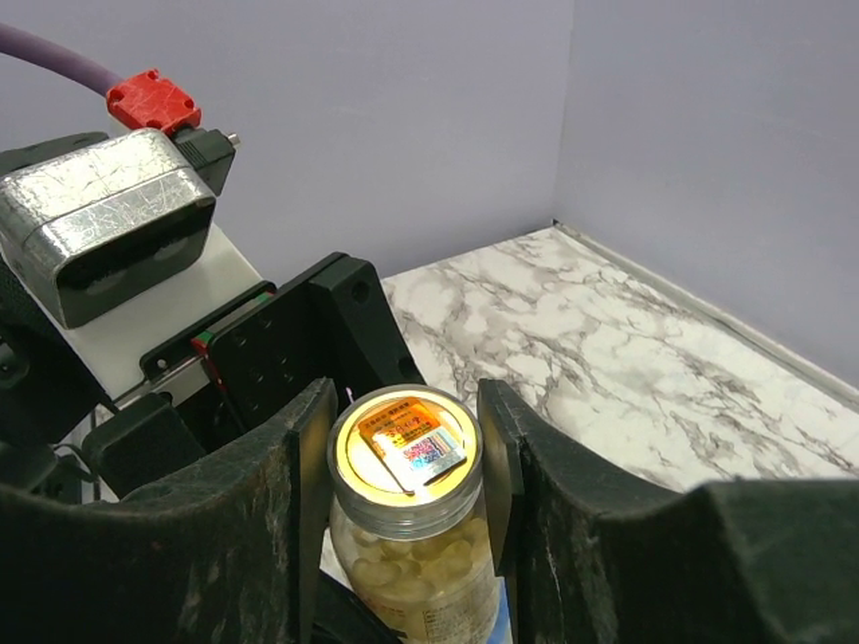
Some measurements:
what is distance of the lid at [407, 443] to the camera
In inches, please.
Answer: 5.3 inches.
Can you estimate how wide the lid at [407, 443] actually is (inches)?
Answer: 1.5 inches.
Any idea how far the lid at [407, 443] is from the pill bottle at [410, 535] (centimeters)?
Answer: 2.2 centimeters.
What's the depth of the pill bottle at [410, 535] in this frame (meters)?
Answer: 0.126 meters.
